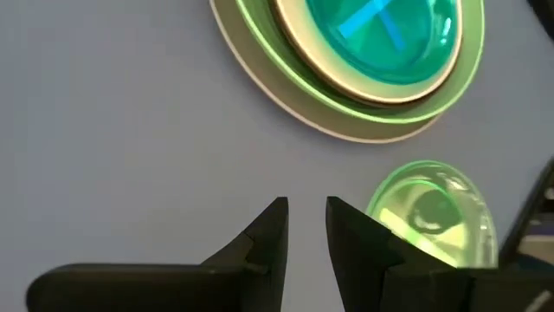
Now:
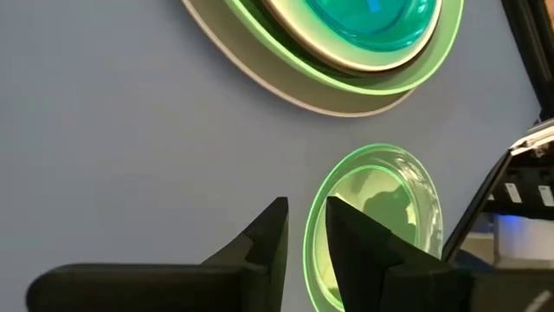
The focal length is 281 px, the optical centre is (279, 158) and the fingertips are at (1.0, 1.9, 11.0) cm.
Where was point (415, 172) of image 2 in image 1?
[457, 183]
